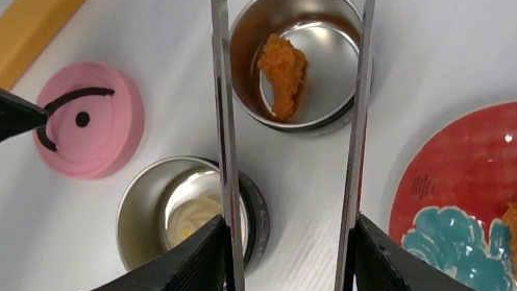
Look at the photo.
**Question:** Give the lateral move that would center the gripper on the red-and-blue plate at (466, 183).
A) 13.9 cm right
B) 13.9 cm left
**Answer:** A

**Question:** how far till the fingertips are even with the red-and-blue plate at (466, 183)
A) 11.9 cm
B) 4.9 cm
C) 7.6 cm
**Answer:** A

